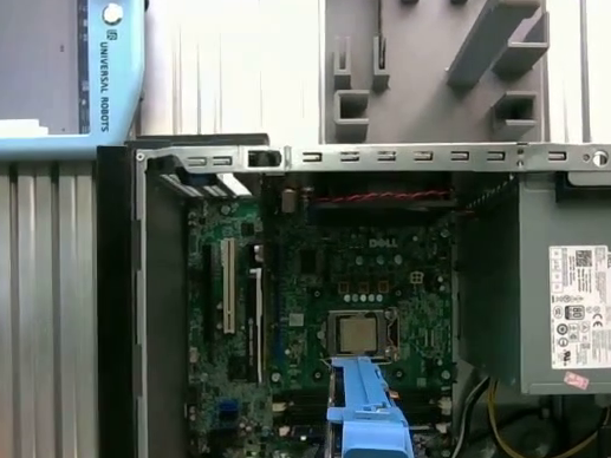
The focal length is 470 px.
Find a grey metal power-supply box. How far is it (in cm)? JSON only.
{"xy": [556, 289], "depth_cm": 29.3}
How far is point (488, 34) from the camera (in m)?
0.35
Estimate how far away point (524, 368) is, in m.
0.29
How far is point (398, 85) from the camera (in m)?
0.44
